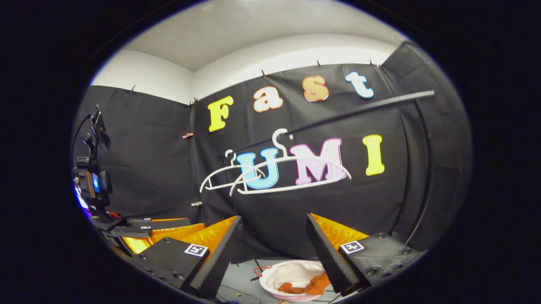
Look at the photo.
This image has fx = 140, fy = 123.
Q1. The spot at 319,98 vs the spot at 356,205, which is nearer the lens? Tell me briefly.
A1. The spot at 356,205.

Q2. Depth estimate for the spot at 331,124, please. Tell me briefly.
A2. Maybe 79.7 centimetres.

Q3. How far away from the viewer does the spot at 291,194 sit? Tell me briefly.
A3. It's about 84.6 centimetres away.

Q4. Depth to the spot at 370,140, please. Tell me briefly.
A4. Around 71.1 centimetres.

